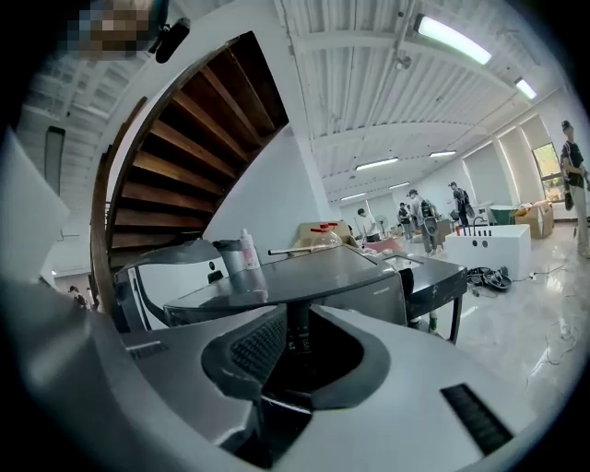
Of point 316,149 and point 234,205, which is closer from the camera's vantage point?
point 234,205

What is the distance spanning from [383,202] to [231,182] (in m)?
5.92

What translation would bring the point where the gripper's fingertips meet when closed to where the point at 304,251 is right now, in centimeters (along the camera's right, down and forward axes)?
(7.0, 6.8, 101.8)

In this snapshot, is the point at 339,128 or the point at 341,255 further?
the point at 339,128

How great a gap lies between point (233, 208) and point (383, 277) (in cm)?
192.1

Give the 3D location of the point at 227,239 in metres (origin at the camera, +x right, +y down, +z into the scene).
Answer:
(-0.960, 0.039, 1.798)

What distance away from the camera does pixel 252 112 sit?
1.20 meters

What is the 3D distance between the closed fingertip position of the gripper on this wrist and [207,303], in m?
0.23

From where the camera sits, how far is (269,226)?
1.75 metres

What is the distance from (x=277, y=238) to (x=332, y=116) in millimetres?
2069

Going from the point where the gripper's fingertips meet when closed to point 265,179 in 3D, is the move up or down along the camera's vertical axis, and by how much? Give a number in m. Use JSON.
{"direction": "up", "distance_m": 0.801}

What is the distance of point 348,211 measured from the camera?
5792 millimetres

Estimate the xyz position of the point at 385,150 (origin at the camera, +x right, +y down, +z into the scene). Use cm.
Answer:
(234.8, -226.9, 297.6)

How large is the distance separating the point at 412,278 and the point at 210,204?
88.61 inches

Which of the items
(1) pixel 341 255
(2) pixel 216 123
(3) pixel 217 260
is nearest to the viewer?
(1) pixel 341 255

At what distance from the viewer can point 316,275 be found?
0.992 feet

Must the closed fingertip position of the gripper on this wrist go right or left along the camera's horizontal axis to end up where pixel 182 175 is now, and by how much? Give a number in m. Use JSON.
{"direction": "left", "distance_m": 1.124}

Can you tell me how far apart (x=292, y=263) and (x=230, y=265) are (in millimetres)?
818

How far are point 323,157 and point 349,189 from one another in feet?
8.41

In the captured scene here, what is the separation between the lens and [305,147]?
200.9 centimetres

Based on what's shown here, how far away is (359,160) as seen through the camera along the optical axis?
3.40m

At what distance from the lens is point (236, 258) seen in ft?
3.96

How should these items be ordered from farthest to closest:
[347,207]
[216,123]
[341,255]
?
[347,207] > [216,123] > [341,255]

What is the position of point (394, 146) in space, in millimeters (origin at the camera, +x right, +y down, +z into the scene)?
(2486, -2315, 2770)

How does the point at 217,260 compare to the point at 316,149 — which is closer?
the point at 217,260

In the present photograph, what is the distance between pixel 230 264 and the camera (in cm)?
116.4

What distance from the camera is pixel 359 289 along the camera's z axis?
0.19 m
